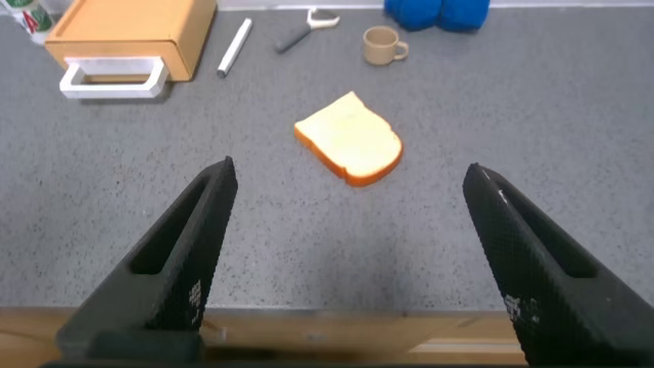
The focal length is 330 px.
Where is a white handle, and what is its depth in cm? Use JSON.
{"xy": [148, 64], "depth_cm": 50.2}
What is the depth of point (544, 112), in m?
0.483
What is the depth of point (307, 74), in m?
0.541
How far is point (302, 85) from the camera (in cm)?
52.8
